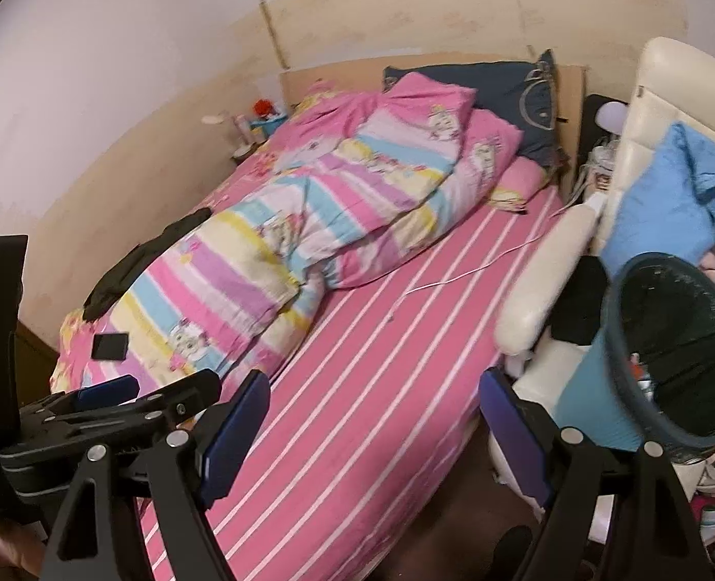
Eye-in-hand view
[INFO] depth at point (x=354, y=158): 86 centimeters
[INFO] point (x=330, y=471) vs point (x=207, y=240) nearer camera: point (x=330, y=471)
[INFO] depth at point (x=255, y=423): 10 centimeters
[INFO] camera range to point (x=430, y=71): 92 centimeters
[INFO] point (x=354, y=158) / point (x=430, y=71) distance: 50 centimeters
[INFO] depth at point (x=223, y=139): 175 centimeters
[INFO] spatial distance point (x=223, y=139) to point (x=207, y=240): 143 centimeters
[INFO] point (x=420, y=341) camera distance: 65 centimeters
